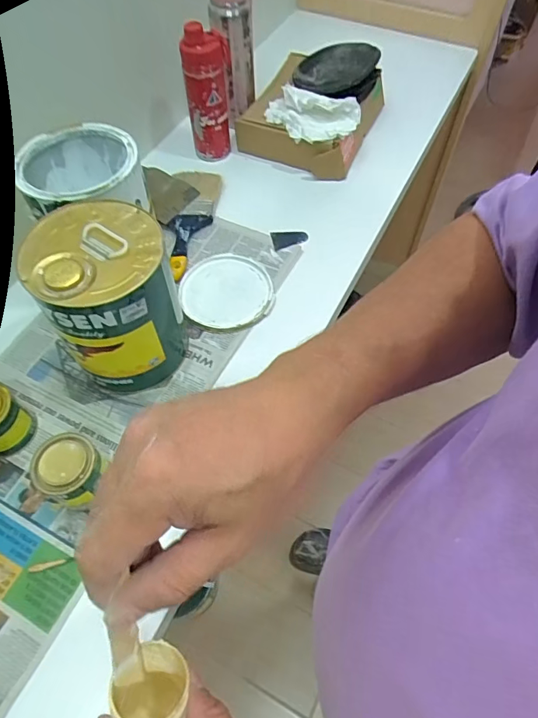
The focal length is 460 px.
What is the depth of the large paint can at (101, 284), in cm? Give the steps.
Edge pixels: (113, 201), (113, 390)
Real size ≈ 24.8 cm
Size in the image = 390 − 201 = 189 px
Depth = focal length × real size ÷ size in the image = 460 × 24.8 ÷ 189 = 60.4 cm
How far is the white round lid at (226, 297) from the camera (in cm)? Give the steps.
Edge pixels: (178, 293), (274, 293)
Real size ≈ 15.7 cm
Size in the image = 274 − 178 = 96 px
Depth = focal length × real size ÷ size in the image = 460 × 15.7 ÷ 96 = 75.2 cm
